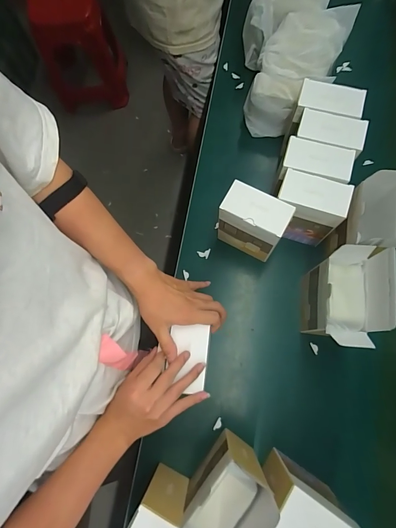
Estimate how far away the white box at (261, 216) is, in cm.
61.1
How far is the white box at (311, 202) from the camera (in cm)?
60.9
